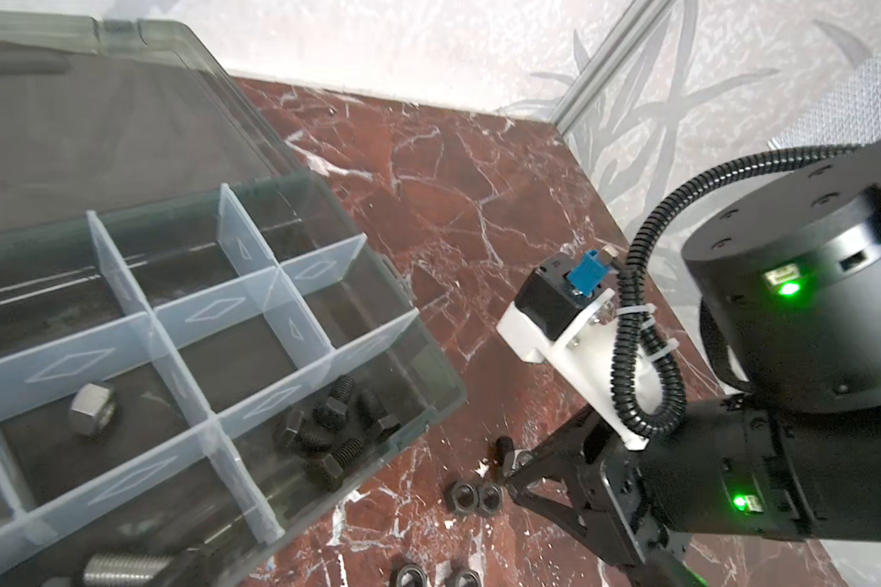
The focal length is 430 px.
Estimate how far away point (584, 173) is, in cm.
64.8
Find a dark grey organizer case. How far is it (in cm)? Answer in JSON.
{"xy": [417, 351], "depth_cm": 31.7}
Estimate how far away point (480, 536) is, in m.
0.307
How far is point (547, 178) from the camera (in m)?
0.593
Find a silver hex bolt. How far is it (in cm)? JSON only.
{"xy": [91, 406], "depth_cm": 21.2}
